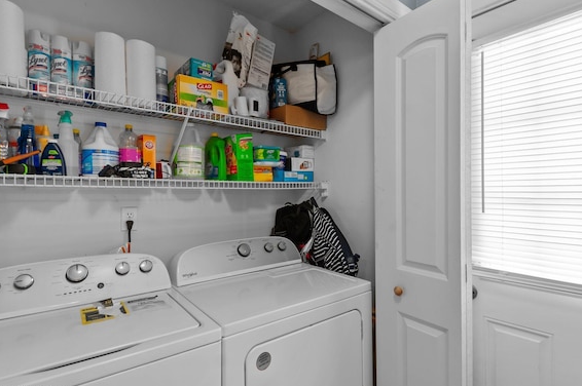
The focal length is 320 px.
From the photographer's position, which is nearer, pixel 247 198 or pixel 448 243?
pixel 448 243

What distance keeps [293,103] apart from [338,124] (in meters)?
0.34

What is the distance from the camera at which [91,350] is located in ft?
3.27

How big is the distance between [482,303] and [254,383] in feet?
3.76

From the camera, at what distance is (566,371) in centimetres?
132

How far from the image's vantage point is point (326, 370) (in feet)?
4.82

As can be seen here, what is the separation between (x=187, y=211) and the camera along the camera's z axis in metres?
1.99

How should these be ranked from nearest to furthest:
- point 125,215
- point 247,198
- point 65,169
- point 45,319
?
1. point 45,319
2. point 65,169
3. point 125,215
4. point 247,198

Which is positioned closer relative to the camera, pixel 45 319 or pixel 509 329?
pixel 45 319

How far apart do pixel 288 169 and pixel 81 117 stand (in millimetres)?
1209

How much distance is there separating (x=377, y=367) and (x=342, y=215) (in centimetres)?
93

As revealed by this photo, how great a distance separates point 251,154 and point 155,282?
0.87m

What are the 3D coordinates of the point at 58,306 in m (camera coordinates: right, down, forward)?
(-0.93, 0.46, 1.33)

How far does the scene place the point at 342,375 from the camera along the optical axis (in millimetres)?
1543

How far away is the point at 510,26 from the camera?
1447mm

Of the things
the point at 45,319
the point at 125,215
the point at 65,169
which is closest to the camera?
the point at 45,319

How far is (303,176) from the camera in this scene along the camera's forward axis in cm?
230

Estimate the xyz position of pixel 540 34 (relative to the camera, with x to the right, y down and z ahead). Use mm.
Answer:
(1089, -693, 1381)

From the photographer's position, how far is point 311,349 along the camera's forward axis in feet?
4.65

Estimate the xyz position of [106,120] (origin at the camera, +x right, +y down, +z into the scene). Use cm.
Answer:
(-96, -38, 172)

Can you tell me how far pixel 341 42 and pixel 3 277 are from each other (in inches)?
85.5

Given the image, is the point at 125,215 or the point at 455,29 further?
the point at 125,215

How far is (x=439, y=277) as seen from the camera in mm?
1388
